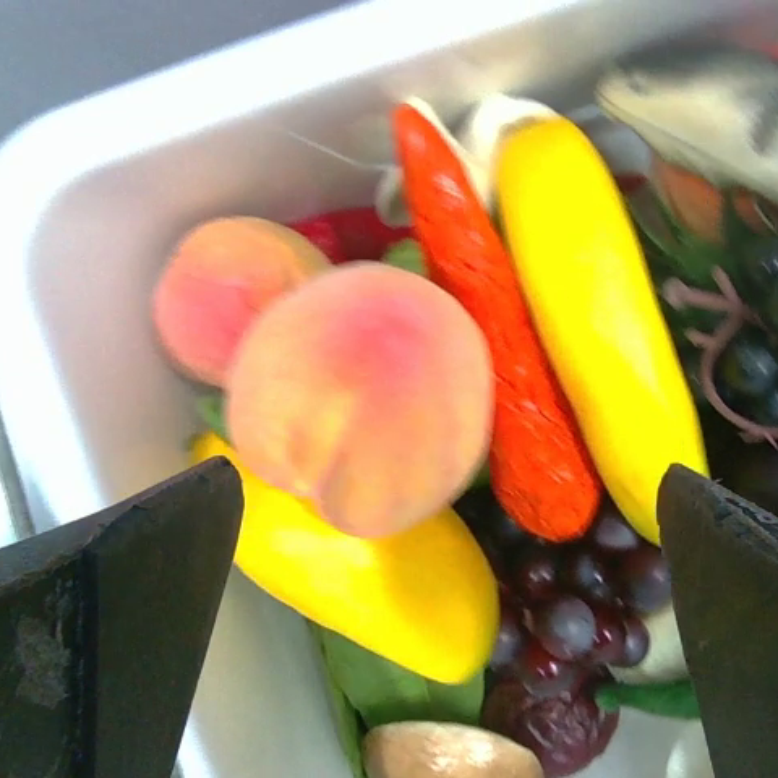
fingertips—the white tub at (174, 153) distance?
11.8 centimetres.
Where does the food at (359, 376) sit laterally compared with the fingertips?
2.3 centimetres to the left.
How far forward of the tool tip is the food at (359, 376), along the tool axis?
3.1 centimetres.
